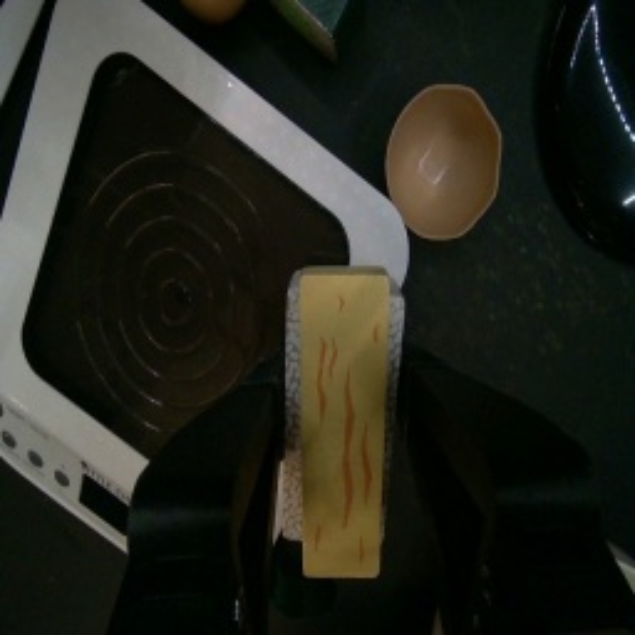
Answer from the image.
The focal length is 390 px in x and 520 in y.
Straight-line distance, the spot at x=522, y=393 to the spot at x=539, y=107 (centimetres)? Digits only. 12.5
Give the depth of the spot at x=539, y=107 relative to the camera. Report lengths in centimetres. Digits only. 21.7
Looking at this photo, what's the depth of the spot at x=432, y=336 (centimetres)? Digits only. 23.9
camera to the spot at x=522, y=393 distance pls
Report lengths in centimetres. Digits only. 23.8
